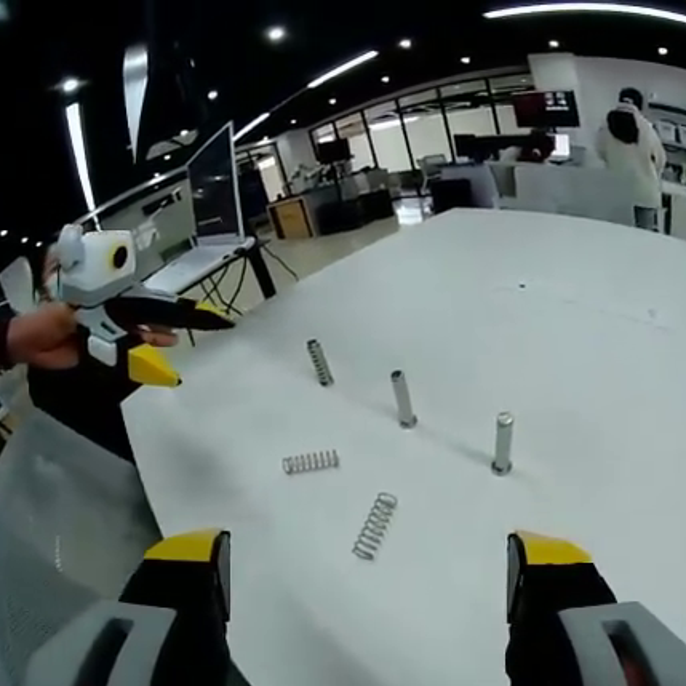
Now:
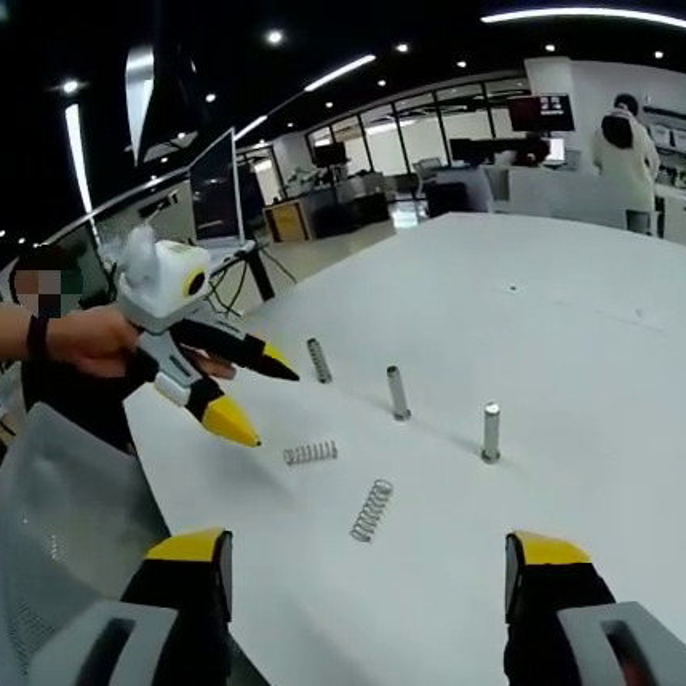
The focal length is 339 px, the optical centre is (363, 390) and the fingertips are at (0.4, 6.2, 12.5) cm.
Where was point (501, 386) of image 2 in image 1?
[508, 387]
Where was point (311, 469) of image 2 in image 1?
[311, 479]
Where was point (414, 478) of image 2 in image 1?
[420, 491]
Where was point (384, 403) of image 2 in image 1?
[389, 409]
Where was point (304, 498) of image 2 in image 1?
[304, 510]
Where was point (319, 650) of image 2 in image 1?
[320, 647]
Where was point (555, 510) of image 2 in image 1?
[562, 517]
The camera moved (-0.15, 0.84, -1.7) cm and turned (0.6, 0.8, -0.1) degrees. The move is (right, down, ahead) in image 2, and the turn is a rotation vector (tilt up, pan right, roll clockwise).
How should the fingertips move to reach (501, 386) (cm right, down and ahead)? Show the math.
Same point in image 1: (508, 387)
Lens distortion: small
Without the rotation = (508, 387) rotated by (-0.6, -0.8, 0.1) degrees = (502, 391)
Parallax in y = 391 - 386 = 5 px, too small to triangulate
Depth by eye ≈ 34.0 cm
Right of the camera ≈ 14.7 cm
Down from the camera ≈ -0.5 cm
From the fingertips = (right, down, depth) - fingertips = (14.7, -0.5, 34.0) - (0.4, 6.2, 12.5) = (14.3, -6.7, 21.5) cm
Is that point where the fingertips would close? no
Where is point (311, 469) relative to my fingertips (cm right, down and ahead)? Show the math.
Same point in image 1: (311, 479)
Lens distortion: small
Without the rotation = (311, 479) rotated by (-0.6, -0.8, 0.1) degrees = (306, 483)
Parallax in y = 483 - 469 = 14 px
Pixels from centre = 483 - 390 = 93 px
Depth = (focal length · move down - pixels from centre · move ahead) / parallax = (339 · 0.84 - 93 · (-1.7)) / 14 = (284.76 - (-158.1)) / 14 = 442.86 / 14 = 31.6 cm
Right of the camera ≈ -5.0 cm
Down from the camera ≈ 7.5 cm
From the fingertips = (right, down, depth) - fingertips = (-5.0, 7.5, 31.6) - (0.4, 6.2, 12.5) = (-5.4, 1.3, 19.1) cm
Is that point where the fingertips would close? no
